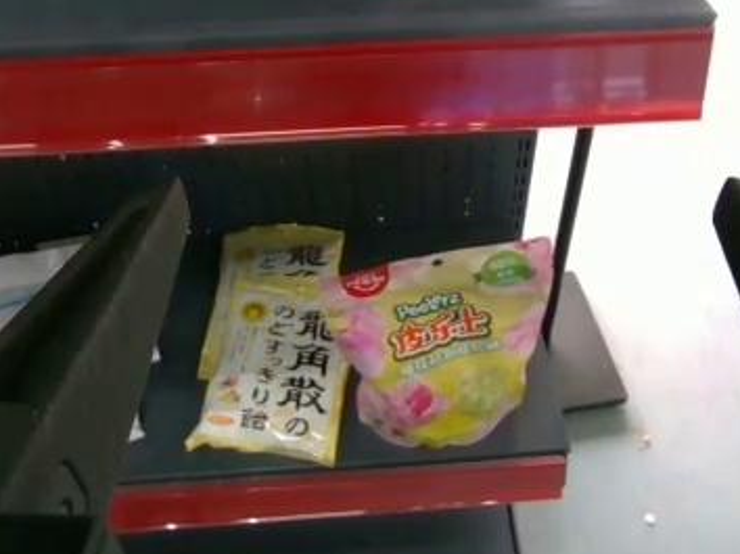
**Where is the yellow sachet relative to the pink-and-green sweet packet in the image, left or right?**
Left.

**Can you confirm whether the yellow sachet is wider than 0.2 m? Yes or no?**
No.

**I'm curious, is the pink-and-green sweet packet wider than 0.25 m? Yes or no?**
No.

